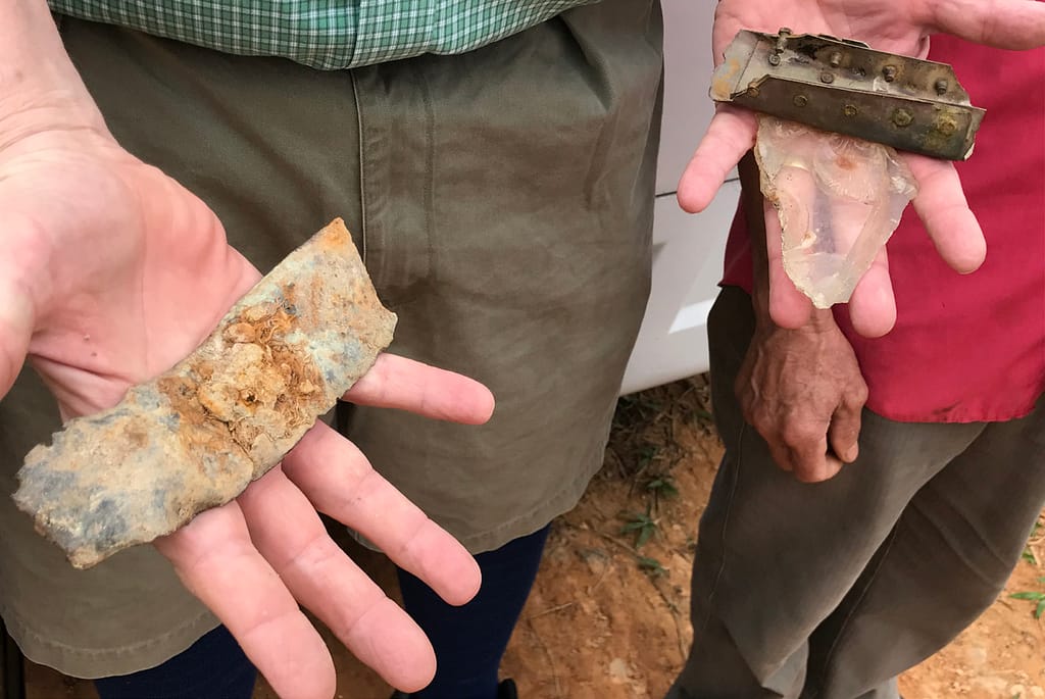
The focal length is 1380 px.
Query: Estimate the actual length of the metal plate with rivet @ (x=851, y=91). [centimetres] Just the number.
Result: 12.2
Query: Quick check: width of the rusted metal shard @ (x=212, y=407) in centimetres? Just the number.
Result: 5.8
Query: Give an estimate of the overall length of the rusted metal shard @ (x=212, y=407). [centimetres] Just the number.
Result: 16.9
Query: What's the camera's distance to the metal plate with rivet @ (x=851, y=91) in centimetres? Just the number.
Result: 64.1
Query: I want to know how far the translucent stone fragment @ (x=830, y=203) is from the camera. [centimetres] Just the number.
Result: 63.6
